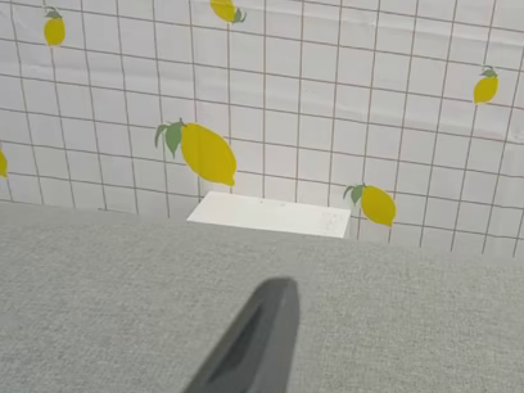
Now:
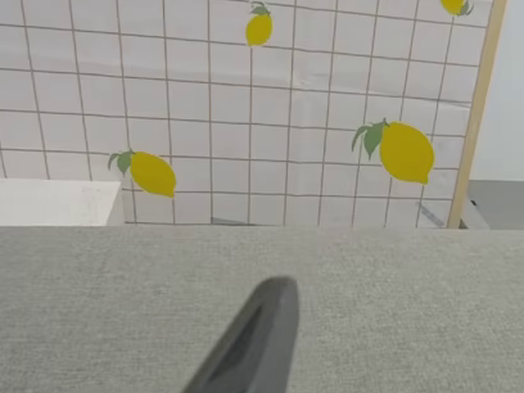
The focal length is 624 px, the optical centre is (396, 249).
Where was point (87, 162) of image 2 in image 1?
[328, 191]
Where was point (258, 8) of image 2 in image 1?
[488, 71]
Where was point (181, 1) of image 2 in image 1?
[425, 63]
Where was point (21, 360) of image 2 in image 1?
[377, 329]
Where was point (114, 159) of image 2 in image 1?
[349, 191]
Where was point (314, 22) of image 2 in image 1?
out of view
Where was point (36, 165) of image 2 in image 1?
[286, 189]
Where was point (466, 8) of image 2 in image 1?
out of view
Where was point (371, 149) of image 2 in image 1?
out of view
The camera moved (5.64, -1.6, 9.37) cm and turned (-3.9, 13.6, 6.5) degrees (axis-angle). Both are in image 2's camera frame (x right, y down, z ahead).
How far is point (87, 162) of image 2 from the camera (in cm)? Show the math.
In image 1: (328, 191)
Lens distortion: small
With the camera's turn undone = (328, 191) rotated by (3.9, -13.6, -6.5) degrees = (161, 160)
Parallax in x = 161 - 87 = 74 px
Pixels from centre = 161 - 396 = -235 px
Depth = (focal length · move right - pixels from centre · move ahead) / parallax = (624 · 5.64 - (-235) · 9.37) / 74 = (3519.36 - (-2201.95)) / 74 = 5721.31 / 74 = 77.3 cm
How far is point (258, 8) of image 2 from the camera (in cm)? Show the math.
In image 1: (488, 71)
Lens distortion: small
With the camera's turn undone = (488, 71) rotated by (3.9, -13.6, -6.5) degrees = (316, 24)
Parallax in x = 316 - 258 = 58 px
Pixels from centre = 316 - 396 = -80 px
Depth = (focal length · move right - pixels from centre · move ahead) / parallax = (624 · 5.64 - (-80) · 9.37) / 58 = (3519.36 - (-749.6)) / 58 = 4268.96 / 58 = 73.6 cm
